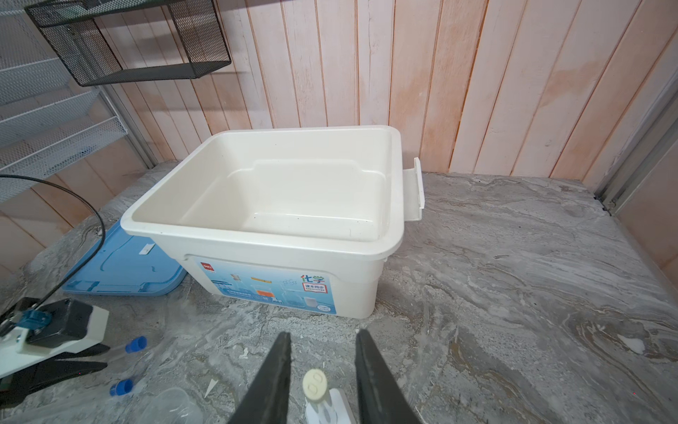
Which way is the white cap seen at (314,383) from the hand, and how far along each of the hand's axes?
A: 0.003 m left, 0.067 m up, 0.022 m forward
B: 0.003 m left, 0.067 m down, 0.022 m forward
B

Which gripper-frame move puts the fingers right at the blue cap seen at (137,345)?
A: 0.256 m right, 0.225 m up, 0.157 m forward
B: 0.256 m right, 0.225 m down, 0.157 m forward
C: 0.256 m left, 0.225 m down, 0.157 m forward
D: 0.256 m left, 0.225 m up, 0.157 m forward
C

